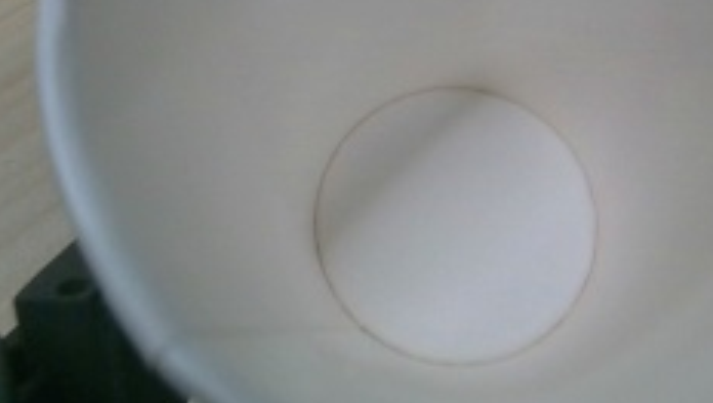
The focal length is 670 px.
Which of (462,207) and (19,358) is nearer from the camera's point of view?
(19,358)

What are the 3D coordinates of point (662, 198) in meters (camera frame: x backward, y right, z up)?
(-0.101, 0.048, 0.000)

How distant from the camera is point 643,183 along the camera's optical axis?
0.11 metres

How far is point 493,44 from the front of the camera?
0.12 m

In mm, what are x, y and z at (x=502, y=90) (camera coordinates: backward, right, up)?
(-128, 29, 22)

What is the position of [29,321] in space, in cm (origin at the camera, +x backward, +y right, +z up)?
(-7.3, -3.4, -1.2)

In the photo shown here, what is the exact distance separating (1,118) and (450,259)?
0.10 meters

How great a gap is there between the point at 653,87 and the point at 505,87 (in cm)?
3.4

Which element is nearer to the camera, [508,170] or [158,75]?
[158,75]

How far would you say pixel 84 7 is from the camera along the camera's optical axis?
0.07 meters

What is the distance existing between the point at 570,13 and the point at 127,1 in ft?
0.21

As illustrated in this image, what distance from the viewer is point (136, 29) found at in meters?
0.07

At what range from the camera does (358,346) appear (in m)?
0.11

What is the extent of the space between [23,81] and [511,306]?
0.11 metres

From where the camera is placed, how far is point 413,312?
4.94 inches

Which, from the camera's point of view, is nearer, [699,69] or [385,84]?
[699,69]

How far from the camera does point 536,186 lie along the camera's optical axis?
0.13 metres

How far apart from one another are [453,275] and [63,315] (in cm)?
7.3

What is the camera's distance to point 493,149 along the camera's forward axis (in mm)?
130

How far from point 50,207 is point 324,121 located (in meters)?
0.06

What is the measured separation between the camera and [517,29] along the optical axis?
0.358ft
